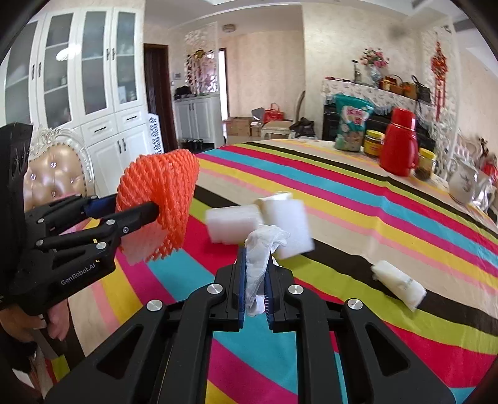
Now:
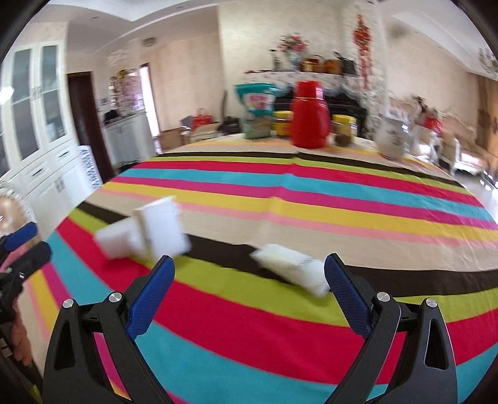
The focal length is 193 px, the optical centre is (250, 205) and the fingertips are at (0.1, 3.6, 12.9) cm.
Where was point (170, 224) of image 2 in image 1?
[299, 223]
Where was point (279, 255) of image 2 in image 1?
[393, 272]
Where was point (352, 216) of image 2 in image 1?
[431, 249]
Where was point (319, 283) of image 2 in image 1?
[417, 299]
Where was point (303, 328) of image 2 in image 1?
[399, 334]
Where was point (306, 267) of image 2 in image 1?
[411, 286]
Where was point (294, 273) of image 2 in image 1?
[402, 289]
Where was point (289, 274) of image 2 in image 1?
[397, 289]
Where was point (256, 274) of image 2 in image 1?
[367, 284]
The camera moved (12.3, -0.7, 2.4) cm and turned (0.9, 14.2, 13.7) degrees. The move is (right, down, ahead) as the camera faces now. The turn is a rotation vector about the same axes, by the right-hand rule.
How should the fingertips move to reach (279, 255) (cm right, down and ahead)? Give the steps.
Match in image 1: (393, 272)
Lens distortion: too large to triangulate
Depth ≈ 22.3 cm
Right of the camera ≈ 3.5 cm
Down from the camera ≈ 6.0 cm
From the fingertips = (right, down, depth) - fingertips = (3.5, 6.0, 22.3) - (0.1, 3.6, 12.9) = (3.4, 2.4, 9.4) cm
Between the fingers? no
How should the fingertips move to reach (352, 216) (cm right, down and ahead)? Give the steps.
Match in image 1: (431, 249)
Lens distortion: too large to triangulate
Depth ≈ 30.0 cm
Right of the camera ≈ 17.7 cm
Down from the camera ≈ 2.0 cm
From the fingertips = (right, down, depth) - fingertips = (17.7, 2.0, 30.0) - (0.1, 3.6, 12.9) = (17.6, -1.6, 17.1) cm
Between the fingers? no
